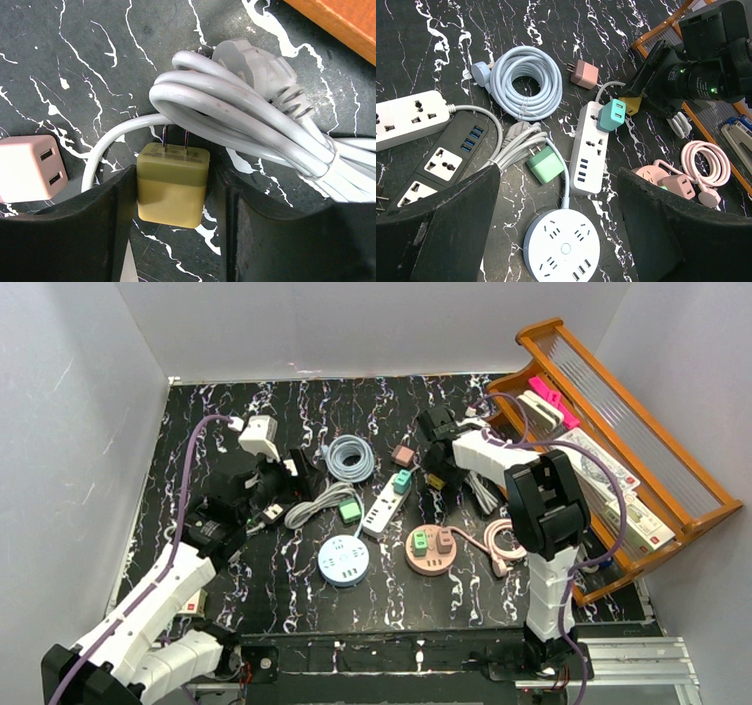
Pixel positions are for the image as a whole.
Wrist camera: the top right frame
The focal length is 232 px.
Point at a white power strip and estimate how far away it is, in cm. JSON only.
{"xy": [588, 147], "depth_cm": 37.8}
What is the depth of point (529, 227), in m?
0.336
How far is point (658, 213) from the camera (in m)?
0.085
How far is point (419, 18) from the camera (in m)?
0.367
